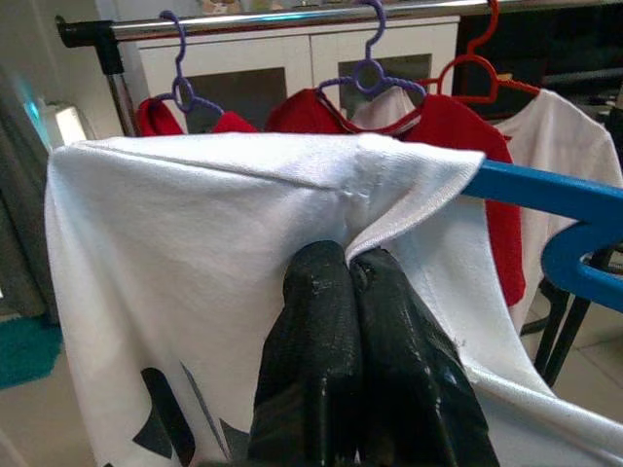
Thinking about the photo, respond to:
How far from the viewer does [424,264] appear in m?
0.104

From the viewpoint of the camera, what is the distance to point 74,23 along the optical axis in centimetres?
41.6

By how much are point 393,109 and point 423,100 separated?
61 millimetres

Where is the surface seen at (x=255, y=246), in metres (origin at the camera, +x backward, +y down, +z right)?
(-0.098, 0.003, -0.015)

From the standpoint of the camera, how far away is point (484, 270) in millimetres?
103

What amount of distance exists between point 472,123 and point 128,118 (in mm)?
399

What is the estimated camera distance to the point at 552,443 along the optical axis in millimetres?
95

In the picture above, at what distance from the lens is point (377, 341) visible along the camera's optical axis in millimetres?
63

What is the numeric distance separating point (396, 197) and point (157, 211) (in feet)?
0.205

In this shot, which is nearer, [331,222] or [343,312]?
[343,312]

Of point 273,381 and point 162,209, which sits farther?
point 162,209

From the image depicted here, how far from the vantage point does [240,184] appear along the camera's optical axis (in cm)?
9.2

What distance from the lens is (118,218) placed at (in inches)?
4.50

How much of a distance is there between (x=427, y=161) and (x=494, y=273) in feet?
0.127

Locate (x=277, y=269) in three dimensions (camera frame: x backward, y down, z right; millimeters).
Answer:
(-98, 9, -9)

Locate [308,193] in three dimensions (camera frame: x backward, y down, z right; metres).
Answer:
(-0.089, -0.009, -0.002)

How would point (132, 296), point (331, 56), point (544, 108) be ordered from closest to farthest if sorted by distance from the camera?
point (132, 296), point (544, 108), point (331, 56)

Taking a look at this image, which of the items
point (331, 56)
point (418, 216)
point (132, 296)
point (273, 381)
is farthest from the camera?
point (331, 56)

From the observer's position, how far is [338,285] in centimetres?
7.1

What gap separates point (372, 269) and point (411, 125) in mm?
423

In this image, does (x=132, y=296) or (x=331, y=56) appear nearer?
(x=132, y=296)

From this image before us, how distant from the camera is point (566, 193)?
82 millimetres
